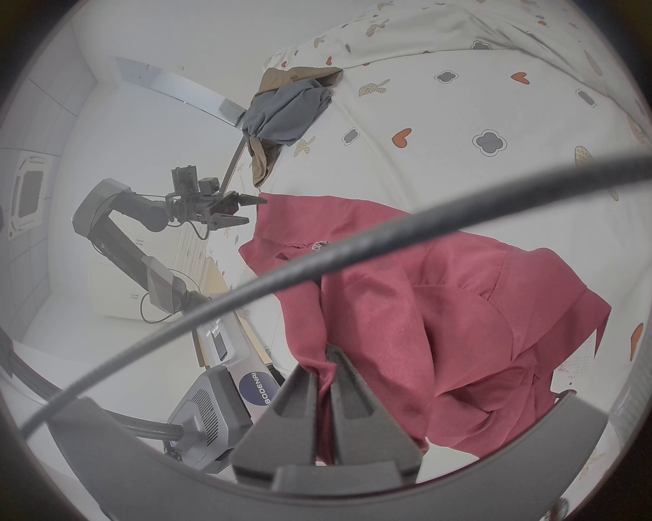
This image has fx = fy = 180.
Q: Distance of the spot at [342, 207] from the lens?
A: about 29.9 centimeters
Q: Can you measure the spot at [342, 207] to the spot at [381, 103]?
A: about 26.1 centimeters
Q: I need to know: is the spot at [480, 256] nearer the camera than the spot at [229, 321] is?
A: yes
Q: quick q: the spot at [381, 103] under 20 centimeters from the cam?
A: no
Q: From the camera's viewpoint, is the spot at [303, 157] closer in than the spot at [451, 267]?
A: no
